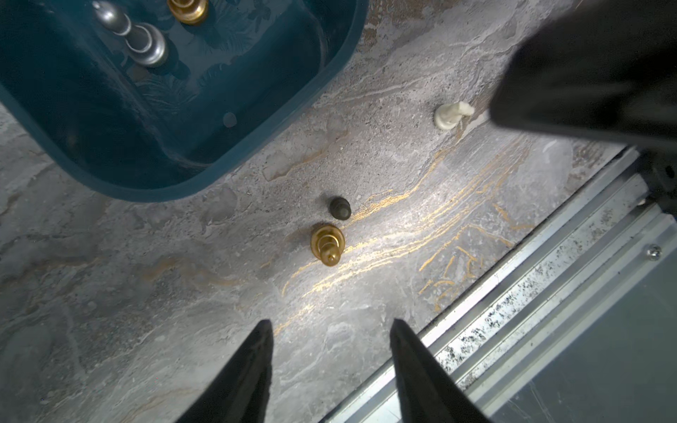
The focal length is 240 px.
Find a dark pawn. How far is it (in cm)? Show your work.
Pixel: (339, 207)
Edges: (331, 200), (349, 218)
Size in pixels = √((349 − 331)² + (218 − 200)²) = 25 px
Real size ≈ 1.8 cm
Distance from the camera = focal length × real size / size in pixels = 240 × 1.8 / 25 = 17.3 cm
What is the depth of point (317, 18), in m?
0.162
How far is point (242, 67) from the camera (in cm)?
16.2
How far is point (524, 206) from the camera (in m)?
0.188
